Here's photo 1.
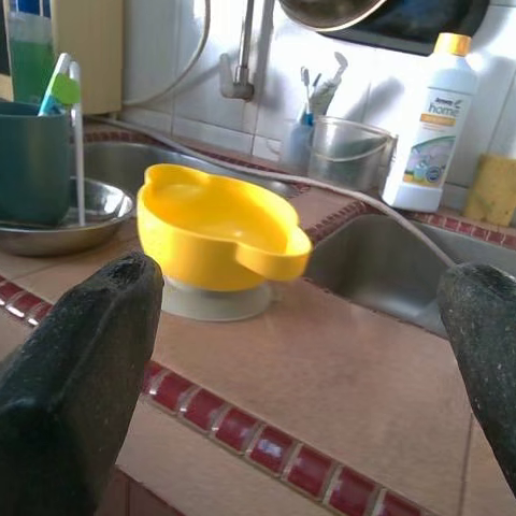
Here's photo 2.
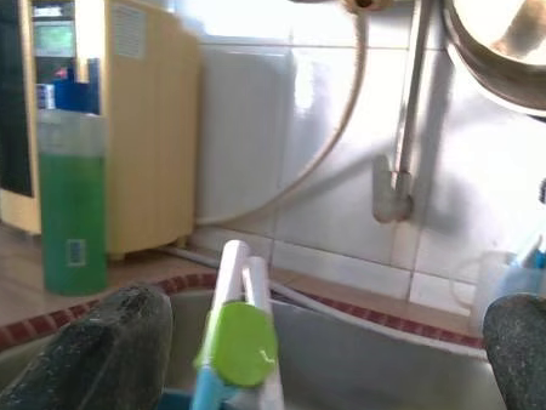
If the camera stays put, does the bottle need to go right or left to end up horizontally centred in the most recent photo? right
